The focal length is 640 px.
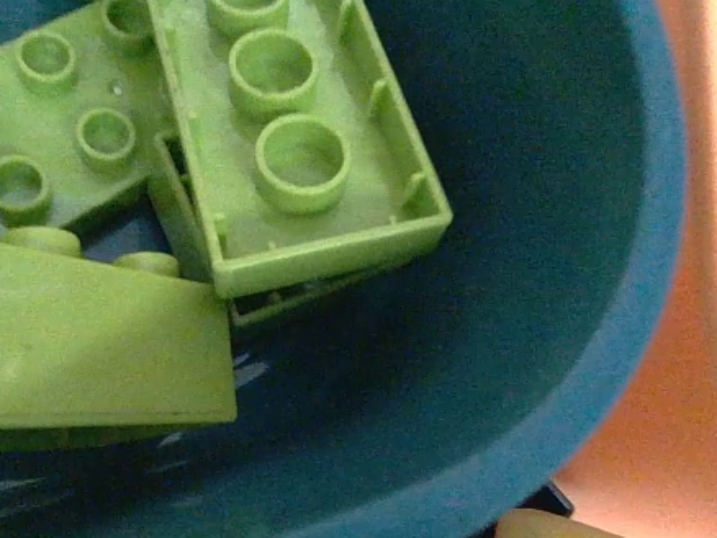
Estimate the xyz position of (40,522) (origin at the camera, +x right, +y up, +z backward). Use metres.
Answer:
(-0.045, -0.036, -0.084)

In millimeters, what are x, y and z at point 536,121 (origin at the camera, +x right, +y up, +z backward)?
(23, 19, -87)

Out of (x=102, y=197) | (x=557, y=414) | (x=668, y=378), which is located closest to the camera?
(x=557, y=414)

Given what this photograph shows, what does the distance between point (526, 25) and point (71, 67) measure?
69 millimetres

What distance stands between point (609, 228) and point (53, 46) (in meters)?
0.089

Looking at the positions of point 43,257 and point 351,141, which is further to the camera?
point 351,141

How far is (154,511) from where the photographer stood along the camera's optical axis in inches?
2.84

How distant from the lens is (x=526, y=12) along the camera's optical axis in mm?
88

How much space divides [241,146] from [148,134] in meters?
0.026

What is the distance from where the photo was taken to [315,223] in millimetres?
85

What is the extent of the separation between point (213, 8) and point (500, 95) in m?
0.043

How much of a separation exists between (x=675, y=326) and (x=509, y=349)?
0.021 m

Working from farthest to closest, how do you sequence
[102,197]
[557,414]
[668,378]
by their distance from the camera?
[102,197], [668,378], [557,414]

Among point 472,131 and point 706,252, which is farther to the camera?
point 472,131

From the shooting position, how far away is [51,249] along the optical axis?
71mm

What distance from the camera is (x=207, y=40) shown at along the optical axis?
94mm

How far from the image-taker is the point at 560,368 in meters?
0.062

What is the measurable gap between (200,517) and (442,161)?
0.067 metres

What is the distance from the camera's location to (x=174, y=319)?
7.5cm

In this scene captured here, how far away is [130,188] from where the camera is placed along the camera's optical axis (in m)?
0.103

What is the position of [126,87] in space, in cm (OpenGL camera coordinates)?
(-3.9, 3.0, -10.6)

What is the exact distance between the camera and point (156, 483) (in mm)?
91

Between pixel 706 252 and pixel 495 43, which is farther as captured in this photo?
pixel 495 43
